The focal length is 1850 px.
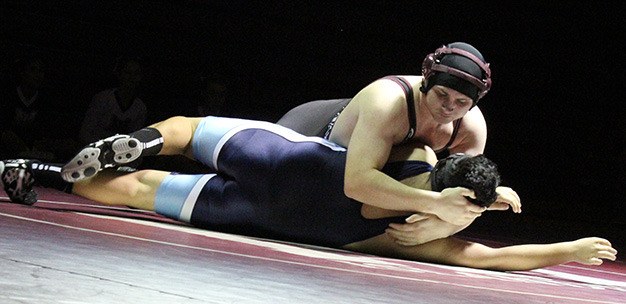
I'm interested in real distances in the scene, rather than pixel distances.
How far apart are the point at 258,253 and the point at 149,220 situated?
131 centimetres

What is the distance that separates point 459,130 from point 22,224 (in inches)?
72.6

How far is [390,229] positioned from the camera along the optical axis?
583cm

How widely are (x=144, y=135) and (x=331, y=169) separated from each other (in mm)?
665

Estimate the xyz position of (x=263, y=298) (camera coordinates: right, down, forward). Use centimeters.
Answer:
(-9, 28, 349)

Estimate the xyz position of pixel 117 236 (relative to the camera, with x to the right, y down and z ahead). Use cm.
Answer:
(-52, 23, 494)

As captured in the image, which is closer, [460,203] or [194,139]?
[460,203]

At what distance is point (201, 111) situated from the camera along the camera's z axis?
1135 cm

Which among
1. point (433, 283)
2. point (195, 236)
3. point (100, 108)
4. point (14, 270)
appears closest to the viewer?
point (14, 270)

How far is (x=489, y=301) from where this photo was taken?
4.24 metres

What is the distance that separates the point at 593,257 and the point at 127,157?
1533 mm

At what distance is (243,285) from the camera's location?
3760 millimetres

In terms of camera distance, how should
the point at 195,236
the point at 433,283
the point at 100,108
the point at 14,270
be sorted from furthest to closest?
the point at 100,108 → the point at 195,236 → the point at 433,283 → the point at 14,270

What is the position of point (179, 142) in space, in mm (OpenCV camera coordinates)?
(-461, -33, 6409)

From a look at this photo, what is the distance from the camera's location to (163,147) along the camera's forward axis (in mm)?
6261

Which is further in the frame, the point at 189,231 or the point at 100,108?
the point at 100,108

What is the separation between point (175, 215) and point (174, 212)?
0.07 ft

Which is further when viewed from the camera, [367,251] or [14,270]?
[367,251]

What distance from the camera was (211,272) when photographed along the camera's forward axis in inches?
158

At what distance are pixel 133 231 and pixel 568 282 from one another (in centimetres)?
140

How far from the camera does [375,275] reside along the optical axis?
15.6 feet

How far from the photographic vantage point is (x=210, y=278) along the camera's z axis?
383cm

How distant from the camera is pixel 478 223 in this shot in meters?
10.9
